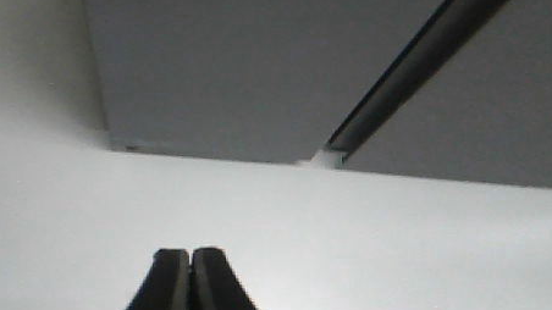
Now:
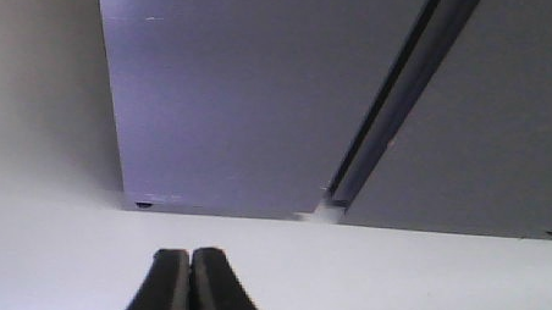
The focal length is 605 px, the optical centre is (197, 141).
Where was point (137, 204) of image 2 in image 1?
[125, 147]
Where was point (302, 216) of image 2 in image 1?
[299, 162]
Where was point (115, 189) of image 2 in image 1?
[100, 128]
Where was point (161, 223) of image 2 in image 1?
[151, 167]
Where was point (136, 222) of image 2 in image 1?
[123, 165]
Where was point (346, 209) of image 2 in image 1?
[346, 156]
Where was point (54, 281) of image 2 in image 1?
[38, 225]
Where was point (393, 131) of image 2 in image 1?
[406, 91]
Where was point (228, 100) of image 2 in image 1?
[226, 58]
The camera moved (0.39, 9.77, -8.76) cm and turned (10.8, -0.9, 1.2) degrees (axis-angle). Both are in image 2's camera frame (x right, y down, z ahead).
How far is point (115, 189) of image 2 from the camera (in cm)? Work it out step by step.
Same point in image 1: (100, 128)
Lens distortion: small
Corrected for the turn = (100, 128) rotated by (-10.8, 0.9, -1.2) degrees = (109, 245)
Disparity in y = 245 - 189 = 56 px
Pixels from centre = 245 - 141 = 104 px
Depth = (focal length × move down - pixels from centre × move ahead) / disparity = (605 × 9.77 - 104 × (-8.76)) / 56 = (5910.85 - (-911.04)) / 56 = 6821.89 / 56 = 121.8 cm
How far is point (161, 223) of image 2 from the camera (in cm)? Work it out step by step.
Same point in image 1: (151, 167)
Lens distortion: small
Corrected for the turn = (151, 167) rotated by (-10.8, 0.9, -1.2) degrees = (161, 284)
Disparity in y = 284 - 223 = 61 px
Pixels from centre = 284 - 141 = 143 px
Depth = (focal length × move down - pixels from centre × move ahead) / disparity = (605 × 9.77 - 143 × (-8.76)) / 61 = (5910.85 - (-1252.68)) / 61 = 7163.53 / 61 = 117.4 cm
